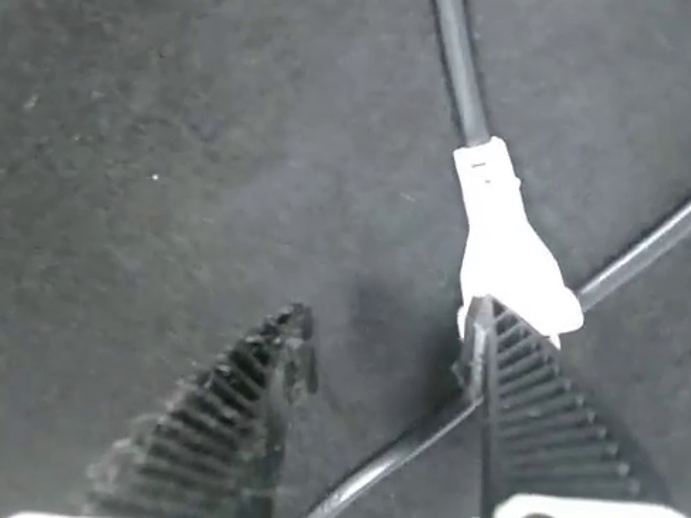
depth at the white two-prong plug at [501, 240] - 13.1 centimetres
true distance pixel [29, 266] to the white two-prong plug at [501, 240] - 9.8 centimetres
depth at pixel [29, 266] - 13.7 centimetres
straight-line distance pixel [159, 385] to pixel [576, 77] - 11.0 centimetres
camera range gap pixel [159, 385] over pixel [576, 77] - 2.9 centimetres
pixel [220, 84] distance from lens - 12.1 centimetres
